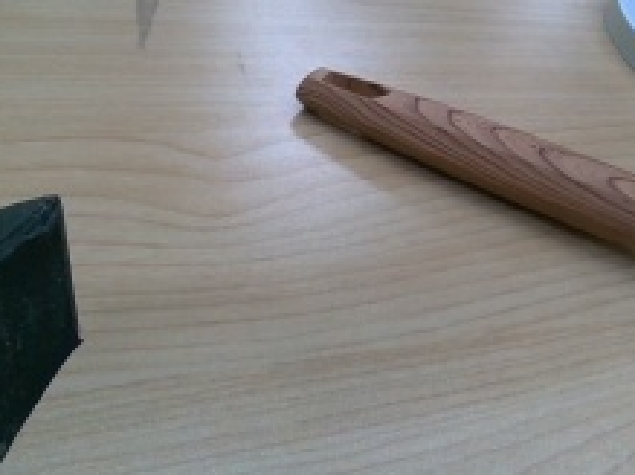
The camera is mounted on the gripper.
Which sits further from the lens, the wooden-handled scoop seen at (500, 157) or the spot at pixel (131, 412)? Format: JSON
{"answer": "wooden-handled scoop seen at (500, 157)"}

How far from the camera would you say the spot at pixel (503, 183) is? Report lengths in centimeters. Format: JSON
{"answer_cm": 18.0}

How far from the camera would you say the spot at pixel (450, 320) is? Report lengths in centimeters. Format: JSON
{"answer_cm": 15.6}

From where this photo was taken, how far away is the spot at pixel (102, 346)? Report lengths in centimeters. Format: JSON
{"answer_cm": 13.9}

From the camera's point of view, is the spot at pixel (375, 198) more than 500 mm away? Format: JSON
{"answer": false}

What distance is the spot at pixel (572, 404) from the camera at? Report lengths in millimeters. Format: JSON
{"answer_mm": 144}

